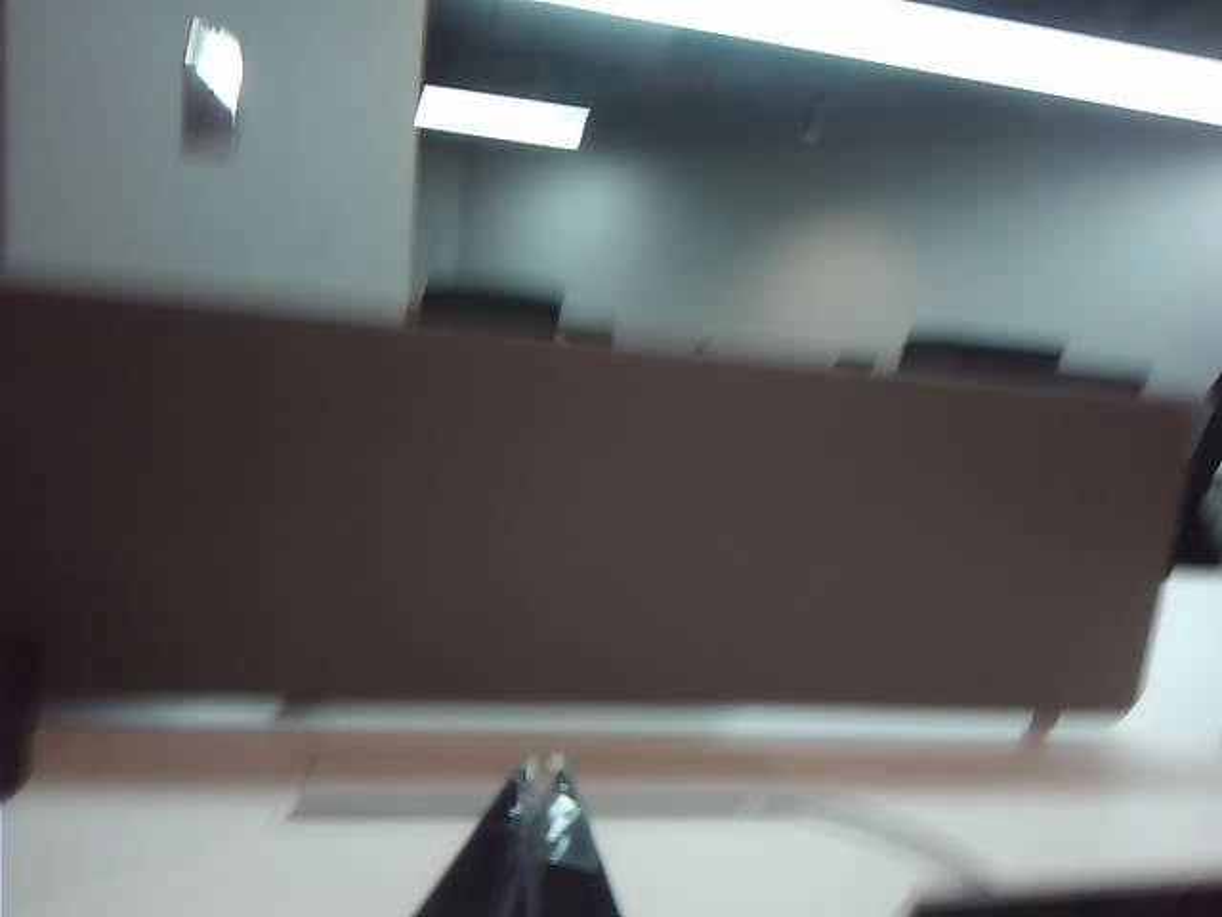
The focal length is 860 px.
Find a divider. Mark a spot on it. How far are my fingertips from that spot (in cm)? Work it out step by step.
Where the fingertips would meet: pixel (549, 798), depth ≈ 21.8 cm
Divider: pixel (575, 505), depth ≈ 70.3 cm
Forward = object depth - fingertip depth = 70.3 - 21.8 = 48.5 cm
Right of the fingertips ≈ -2.1 cm
Down from the fingertips ≈ -5.0 cm
Distance = √(forward² + right² + down²) = √(48.5² + (-2.1)² + (-5.0)²) = 48.8 cm
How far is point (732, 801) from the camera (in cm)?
65.2
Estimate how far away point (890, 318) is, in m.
3.004
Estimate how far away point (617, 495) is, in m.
0.705
